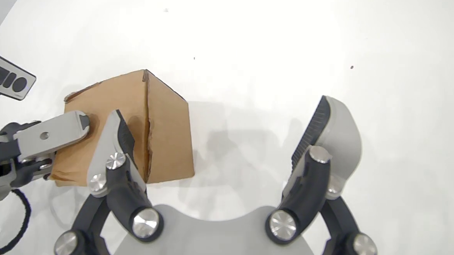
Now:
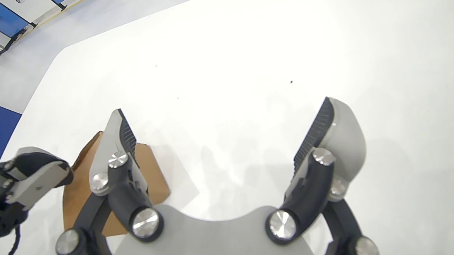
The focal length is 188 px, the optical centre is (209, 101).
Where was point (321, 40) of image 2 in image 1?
[397, 18]
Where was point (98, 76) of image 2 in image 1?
[86, 9]
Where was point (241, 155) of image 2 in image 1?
[277, 144]
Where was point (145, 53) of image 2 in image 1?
out of view
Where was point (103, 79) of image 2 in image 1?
[94, 13]
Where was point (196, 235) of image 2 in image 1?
on the gripper
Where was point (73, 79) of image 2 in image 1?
[53, 8]
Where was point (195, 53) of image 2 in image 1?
[223, 1]
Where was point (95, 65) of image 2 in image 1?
out of view
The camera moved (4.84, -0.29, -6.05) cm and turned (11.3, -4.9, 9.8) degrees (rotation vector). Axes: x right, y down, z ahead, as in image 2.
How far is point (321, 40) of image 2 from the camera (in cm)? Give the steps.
Same point in image 1: (397, 18)
Lens distortion: too large to triangulate
Depth ≈ 24.3 cm
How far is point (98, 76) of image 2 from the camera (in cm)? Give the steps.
Same point in image 1: (86, 9)
Lens distortion: too large to triangulate
Depth ≈ 44.7 cm
